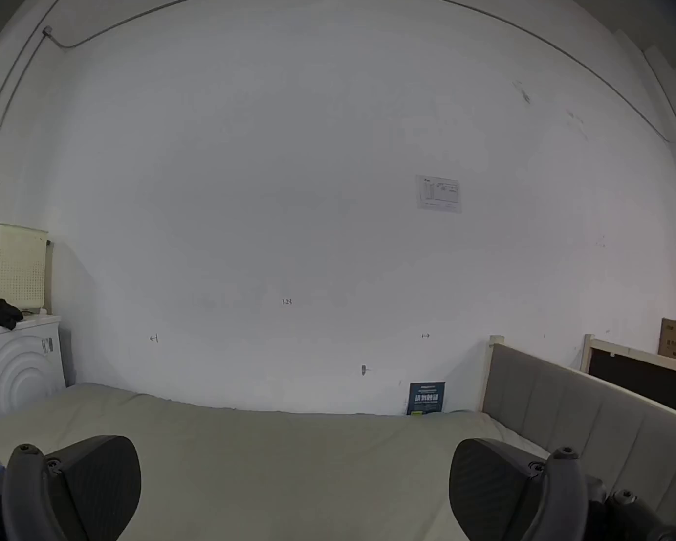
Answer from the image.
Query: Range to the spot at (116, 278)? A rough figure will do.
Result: 1094mm
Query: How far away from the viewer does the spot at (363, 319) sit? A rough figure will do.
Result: 1173mm
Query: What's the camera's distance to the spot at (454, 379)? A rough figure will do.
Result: 1179mm
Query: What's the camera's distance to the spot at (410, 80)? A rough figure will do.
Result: 1285mm
